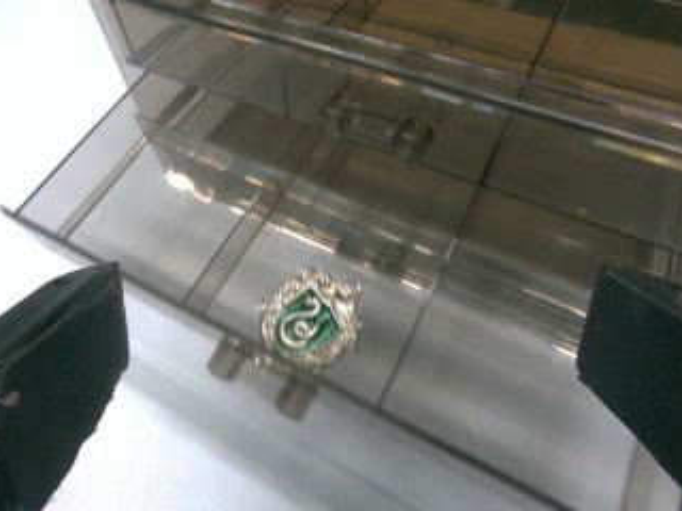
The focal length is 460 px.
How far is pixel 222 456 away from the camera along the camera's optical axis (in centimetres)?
17.3

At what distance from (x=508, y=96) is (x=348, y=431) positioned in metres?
0.129

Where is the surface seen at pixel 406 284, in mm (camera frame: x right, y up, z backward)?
(29, -13, -212)

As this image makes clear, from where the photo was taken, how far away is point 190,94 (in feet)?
0.592

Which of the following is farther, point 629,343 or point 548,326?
point 548,326

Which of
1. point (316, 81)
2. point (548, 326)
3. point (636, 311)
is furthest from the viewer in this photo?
point (548, 326)

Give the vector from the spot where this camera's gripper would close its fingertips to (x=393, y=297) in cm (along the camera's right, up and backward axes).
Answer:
(2.3, -1.2, -9.7)

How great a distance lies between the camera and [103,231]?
8.95 inches

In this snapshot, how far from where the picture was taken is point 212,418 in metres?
0.180

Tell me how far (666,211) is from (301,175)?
0.396 ft

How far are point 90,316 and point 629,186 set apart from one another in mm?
133

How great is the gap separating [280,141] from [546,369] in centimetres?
14.0

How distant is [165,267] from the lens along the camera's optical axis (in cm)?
21.6

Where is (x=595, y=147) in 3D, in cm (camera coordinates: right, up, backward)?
(6.6, 2.8, -12.5)

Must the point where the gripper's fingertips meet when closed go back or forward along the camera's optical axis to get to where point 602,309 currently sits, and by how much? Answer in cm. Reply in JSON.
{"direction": "back", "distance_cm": 2.5}

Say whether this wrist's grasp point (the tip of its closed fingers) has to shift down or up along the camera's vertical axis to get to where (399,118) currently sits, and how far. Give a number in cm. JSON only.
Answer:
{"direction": "up", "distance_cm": 4.8}

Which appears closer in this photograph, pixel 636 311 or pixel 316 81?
pixel 636 311

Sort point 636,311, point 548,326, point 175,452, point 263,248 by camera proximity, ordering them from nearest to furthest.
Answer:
point 636,311 < point 175,452 < point 548,326 < point 263,248

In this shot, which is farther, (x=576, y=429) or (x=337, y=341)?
(x=576, y=429)

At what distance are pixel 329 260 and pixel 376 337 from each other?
4.3cm

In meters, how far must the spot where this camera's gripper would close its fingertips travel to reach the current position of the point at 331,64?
0.071

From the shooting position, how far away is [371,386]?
0.188m

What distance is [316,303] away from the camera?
0.155 meters

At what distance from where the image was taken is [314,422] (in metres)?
0.180

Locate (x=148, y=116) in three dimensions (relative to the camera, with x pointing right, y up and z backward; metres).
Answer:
(-0.085, 0.061, -0.197)

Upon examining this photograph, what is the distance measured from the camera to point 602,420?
18.4 cm

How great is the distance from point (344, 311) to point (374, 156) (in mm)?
58
